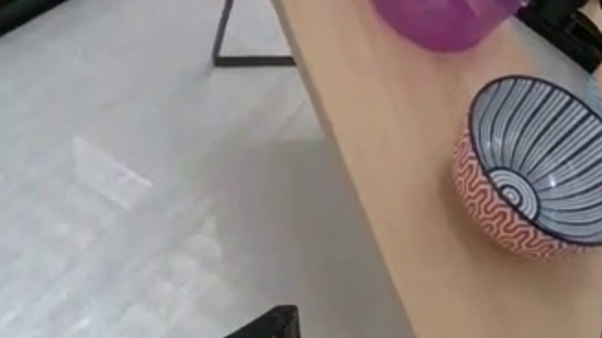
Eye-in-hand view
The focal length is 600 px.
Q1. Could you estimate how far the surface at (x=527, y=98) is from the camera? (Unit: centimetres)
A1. I'd say 36.4 centimetres.

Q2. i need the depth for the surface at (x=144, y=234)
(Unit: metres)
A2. Approximately 0.454 metres.

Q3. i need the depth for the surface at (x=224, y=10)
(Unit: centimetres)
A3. It's about 55.2 centimetres away.

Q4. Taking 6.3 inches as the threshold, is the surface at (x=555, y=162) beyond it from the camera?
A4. yep

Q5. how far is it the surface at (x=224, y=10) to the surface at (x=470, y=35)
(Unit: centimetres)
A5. It comes to 22.9 centimetres.

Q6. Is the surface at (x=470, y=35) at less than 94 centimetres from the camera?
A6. yep

